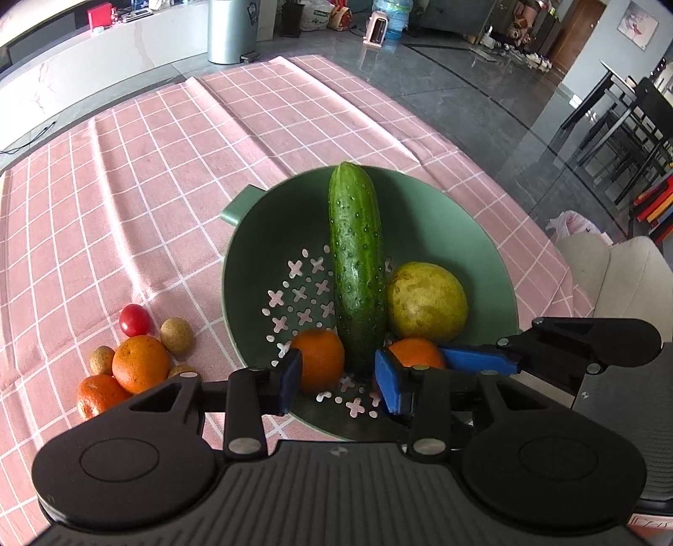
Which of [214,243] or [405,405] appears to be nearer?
[405,405]

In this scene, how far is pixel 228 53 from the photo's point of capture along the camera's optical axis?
3.720ft

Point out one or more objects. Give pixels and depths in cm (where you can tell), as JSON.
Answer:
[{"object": "green colander", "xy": [463, 219], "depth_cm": 23.2}, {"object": "cucumber", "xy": [358, 261], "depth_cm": 20.8}, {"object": "beige chair", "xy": [610, 273]}, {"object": "yellow-green round fruit", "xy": [425, 303], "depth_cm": 21.1}, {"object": "cherry tomato", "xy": [135, 320], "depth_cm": 19.4}]

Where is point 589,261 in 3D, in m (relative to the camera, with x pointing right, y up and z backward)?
(0.438, 0.034, -0.417)

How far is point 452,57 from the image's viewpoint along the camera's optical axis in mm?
1918

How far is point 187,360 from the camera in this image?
0.694 ft

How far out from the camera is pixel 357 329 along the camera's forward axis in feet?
0.693

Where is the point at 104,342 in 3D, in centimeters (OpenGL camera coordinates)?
(-19.0, -5.0, -19.9)

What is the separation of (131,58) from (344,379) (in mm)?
1664

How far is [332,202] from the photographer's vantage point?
0.211 metres

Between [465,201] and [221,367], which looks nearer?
[221,367]

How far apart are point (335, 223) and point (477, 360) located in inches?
5.03

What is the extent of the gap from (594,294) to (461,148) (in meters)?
0.980

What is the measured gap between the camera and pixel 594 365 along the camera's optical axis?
10.6 cm

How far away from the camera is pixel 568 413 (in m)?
0.060

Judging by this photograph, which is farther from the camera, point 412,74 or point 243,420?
point 412,74

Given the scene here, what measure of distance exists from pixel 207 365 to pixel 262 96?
375 mm

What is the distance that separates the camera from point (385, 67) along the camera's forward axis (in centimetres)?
145.6
